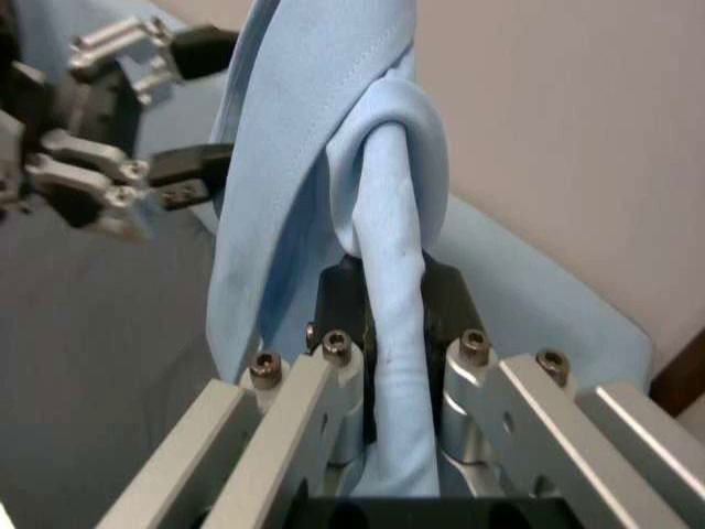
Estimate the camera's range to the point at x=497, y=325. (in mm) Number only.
666
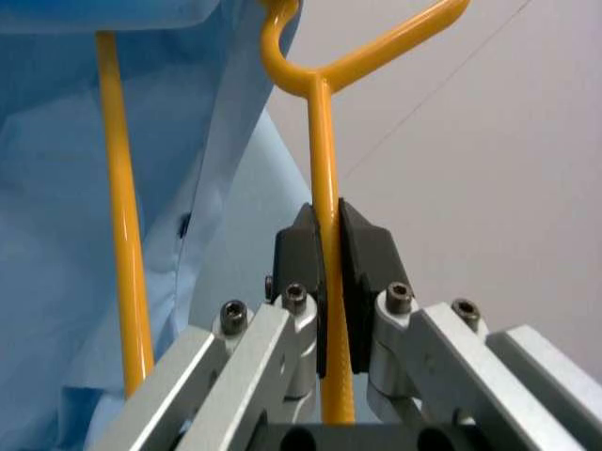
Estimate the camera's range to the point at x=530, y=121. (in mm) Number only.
533
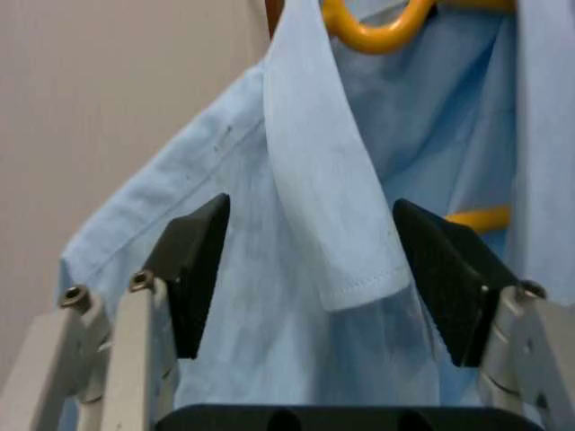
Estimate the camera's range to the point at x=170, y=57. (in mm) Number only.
613
